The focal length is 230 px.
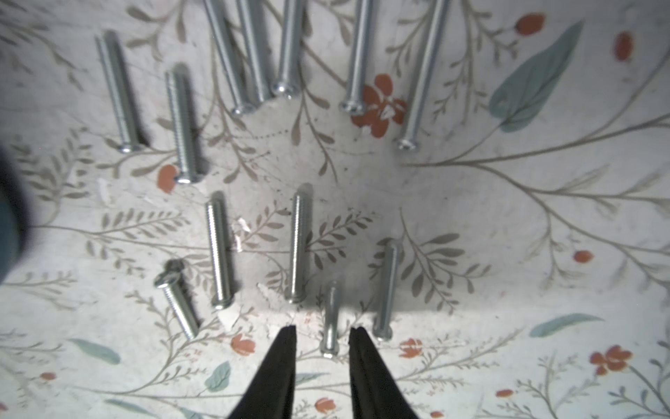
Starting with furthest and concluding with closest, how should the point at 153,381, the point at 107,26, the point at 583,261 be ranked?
the point at 153,381 → the point at 583,261 → the point at 107,26

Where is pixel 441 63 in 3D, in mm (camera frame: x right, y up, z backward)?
(38, 43, -76)

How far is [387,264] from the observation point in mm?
100

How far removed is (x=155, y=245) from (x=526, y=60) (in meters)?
0.15

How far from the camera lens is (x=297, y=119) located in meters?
0.08

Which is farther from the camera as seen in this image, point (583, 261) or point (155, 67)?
point (583, 261)

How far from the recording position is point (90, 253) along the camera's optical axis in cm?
9.9

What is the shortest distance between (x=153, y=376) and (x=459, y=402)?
16.4 cm

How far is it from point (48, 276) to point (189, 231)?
6.9 centimetres

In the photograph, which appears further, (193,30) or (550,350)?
(550,350)

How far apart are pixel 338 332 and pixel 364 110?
0.09m

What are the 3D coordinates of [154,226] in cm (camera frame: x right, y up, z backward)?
(-6.9, -0.8, -9.5)

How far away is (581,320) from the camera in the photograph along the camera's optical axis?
109mm

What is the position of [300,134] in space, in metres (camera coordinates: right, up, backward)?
(-0.009, 0.023, -0.083)

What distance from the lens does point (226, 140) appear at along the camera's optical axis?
3.31 inches

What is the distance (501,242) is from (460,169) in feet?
0.12

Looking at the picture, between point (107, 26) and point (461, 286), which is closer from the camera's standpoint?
point (107, 26)

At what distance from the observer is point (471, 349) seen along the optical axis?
0.378ft

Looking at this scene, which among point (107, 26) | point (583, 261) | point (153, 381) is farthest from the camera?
point (153, 381)

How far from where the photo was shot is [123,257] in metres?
0.10

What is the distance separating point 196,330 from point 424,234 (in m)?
0.11

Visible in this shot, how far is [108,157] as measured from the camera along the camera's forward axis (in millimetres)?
86

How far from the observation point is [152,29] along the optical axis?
0.07 m
